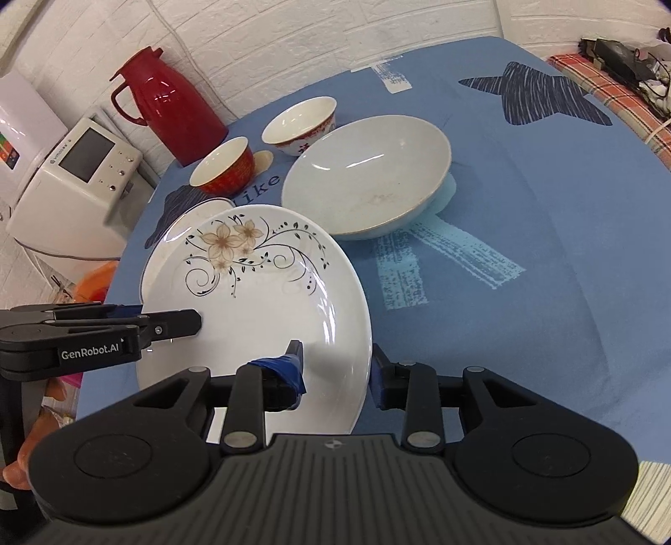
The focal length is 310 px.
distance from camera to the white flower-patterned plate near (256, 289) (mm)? 177 millimeters
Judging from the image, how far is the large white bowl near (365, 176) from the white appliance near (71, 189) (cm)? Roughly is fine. 64 centimeters
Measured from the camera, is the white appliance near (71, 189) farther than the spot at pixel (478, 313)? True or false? true
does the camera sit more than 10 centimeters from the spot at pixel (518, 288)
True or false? true
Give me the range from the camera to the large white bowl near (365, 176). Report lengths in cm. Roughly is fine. 31 centimeters
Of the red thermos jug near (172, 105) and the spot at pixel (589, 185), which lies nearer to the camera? the spot at pixel (589, 185)
